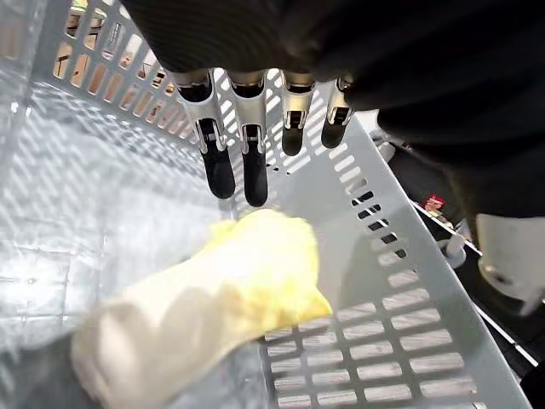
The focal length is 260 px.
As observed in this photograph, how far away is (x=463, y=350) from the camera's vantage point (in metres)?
0.16

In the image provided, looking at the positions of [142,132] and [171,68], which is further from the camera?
[142,132]

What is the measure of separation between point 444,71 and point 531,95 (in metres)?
0.02

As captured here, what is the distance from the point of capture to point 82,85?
25.1cm

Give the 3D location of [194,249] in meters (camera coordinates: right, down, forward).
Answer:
(-0.088, 0.038, 0.268)

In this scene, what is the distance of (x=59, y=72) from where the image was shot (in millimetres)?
237

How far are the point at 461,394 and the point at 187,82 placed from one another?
229 millimetres

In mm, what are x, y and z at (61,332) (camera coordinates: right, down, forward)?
(-142, 79, 168)

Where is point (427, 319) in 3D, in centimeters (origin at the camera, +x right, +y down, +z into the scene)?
(10.1, 7.3, 17.8)

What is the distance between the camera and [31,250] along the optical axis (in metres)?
0.18

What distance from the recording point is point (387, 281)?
20.1cm

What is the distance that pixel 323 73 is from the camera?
0.07m

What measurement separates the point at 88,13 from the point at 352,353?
34.3cm

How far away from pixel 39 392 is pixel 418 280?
25.0 centimetres

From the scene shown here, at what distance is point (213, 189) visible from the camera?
157mm

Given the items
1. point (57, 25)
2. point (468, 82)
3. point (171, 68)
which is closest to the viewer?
point (468, 82)

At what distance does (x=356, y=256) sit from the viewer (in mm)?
222

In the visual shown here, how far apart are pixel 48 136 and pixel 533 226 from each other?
12.94 inches

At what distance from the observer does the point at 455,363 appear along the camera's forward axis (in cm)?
16.2

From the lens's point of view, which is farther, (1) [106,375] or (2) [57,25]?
(2) [57,25]

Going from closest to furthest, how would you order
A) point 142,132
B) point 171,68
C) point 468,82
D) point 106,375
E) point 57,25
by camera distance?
point 468,82, point 171,68, point 106,375, point 57,25, point 142,132

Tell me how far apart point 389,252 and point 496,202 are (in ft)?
0.38

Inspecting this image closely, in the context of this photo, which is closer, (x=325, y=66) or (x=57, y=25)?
(x=325, y=66)
